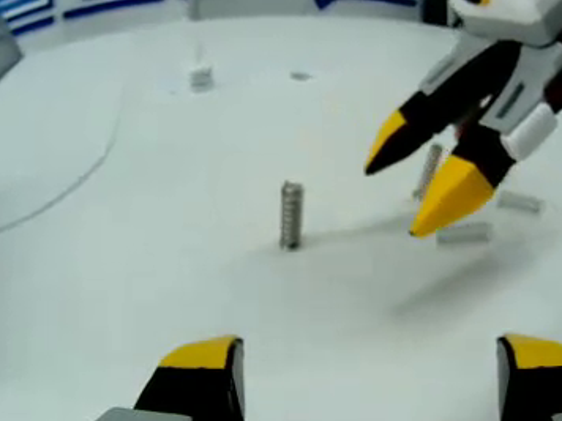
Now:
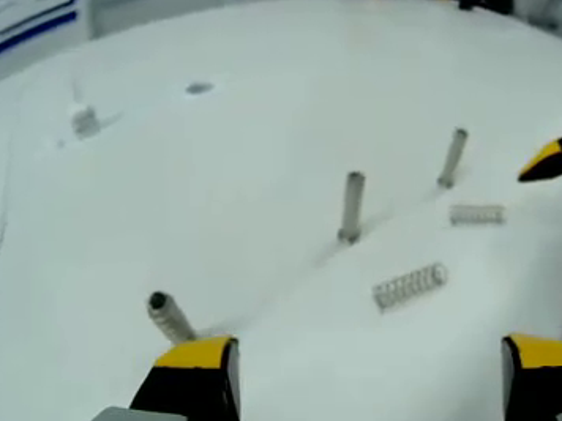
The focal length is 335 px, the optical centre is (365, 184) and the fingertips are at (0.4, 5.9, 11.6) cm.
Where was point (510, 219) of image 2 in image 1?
[545, 212]
